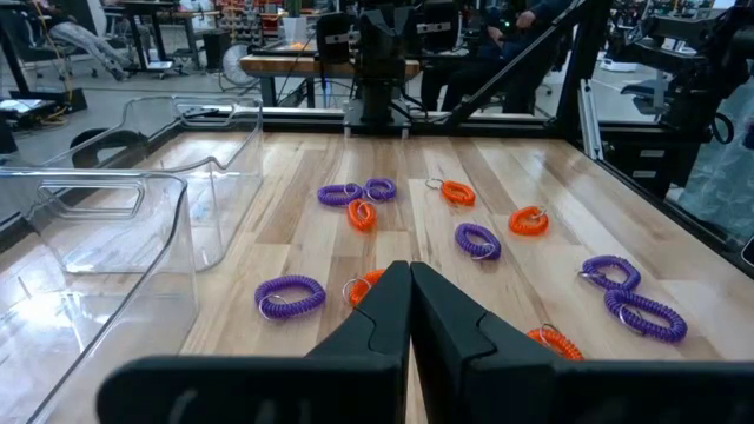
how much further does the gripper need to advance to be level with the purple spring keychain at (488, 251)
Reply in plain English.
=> Along the tool axis, the purple spring keychain at (488, 251) sits beyond the tool tip by 24.4 cm.
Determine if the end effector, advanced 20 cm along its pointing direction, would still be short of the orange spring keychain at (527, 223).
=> Yes.
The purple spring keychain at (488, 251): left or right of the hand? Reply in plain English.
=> To grasp the purple spring keychain at (488, 251), the jaws have to slide right.
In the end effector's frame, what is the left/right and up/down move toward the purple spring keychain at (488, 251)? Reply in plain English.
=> To line the gripper up with the purple spring keychain at (488, 251) in its own frame, it should move 9.5 cm to the right and 10.5 cm down.
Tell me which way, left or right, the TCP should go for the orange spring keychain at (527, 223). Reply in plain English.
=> The orange spring keychain at (527, 223) lies to the gripper's right.
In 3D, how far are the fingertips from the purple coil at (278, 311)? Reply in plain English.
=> The purple coil at (278, 311) is located 21.1 cm from the end effector's fingertips.
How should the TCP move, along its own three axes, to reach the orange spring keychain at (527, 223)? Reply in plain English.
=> Using the gripper's own axes, the move from the fingertips to the orange spring keychain at (527, 223) is 15.4 cm to the right, 9.8 cm down and 30.3 cm forward.
